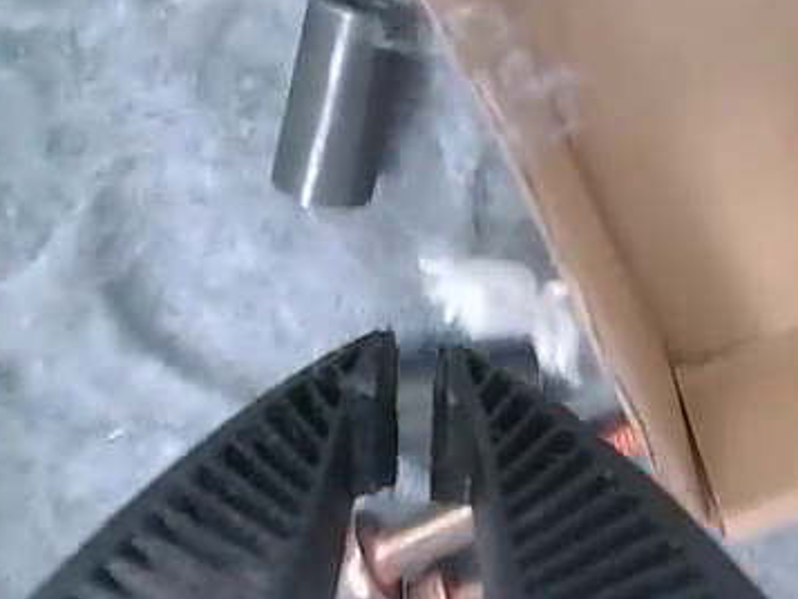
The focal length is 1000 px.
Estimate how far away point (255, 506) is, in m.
0.094
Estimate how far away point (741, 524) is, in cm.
15.8
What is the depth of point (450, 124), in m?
0.178
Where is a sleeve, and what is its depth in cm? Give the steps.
Pixel: (343, 97)
Edge pixels: (290, 88), (399, 112)
Span in pixels = √((399 - 290)² + (112 - 88)²) = 112 px
Physical span ≈ 1.9 cm
Depth = focal length × physical span / span in pixels = 1000 × 1.9 / 112 = 17.0 cm
